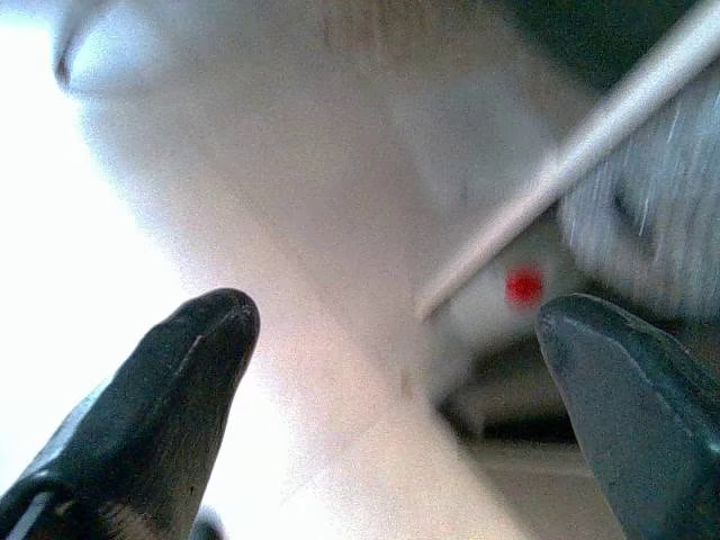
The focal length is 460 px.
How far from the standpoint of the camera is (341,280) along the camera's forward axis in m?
0.764

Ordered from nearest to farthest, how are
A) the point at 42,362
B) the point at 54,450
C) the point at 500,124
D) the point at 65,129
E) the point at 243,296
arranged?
the point at 54,450 < the point at 243,296 < the point at 42,362 < the point at 65,129 < the point at 500,124

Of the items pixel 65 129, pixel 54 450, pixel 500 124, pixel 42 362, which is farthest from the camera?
pixel 500 124

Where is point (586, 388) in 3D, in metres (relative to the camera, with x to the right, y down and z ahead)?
(0.042, 0.023, 0.084)

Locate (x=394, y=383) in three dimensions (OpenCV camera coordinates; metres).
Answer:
(0.053, 0.188, 0.723)

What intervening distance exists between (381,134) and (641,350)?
84.5cm

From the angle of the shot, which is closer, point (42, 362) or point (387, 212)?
point (42, 362)

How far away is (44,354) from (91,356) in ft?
0.206

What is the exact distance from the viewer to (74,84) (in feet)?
2.724

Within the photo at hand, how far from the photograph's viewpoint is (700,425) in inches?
2.36

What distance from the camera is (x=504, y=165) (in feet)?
2.884

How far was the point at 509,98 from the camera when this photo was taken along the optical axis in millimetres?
948

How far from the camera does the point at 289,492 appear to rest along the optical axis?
645 millimetres

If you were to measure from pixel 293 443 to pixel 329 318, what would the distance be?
0.195 m

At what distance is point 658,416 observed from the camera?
65mm

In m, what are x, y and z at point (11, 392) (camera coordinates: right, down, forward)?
(-0.477, 0.174, 0.619)

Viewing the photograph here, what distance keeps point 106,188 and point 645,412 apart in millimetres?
850

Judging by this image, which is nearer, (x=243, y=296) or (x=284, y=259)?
(x=243, y=296)

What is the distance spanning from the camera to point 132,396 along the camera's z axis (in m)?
0.061

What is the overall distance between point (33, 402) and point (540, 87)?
1.074 meters

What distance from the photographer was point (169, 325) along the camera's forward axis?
7.6cm

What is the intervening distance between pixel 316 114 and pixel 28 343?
603mm

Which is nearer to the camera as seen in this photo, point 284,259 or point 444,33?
point 284,259
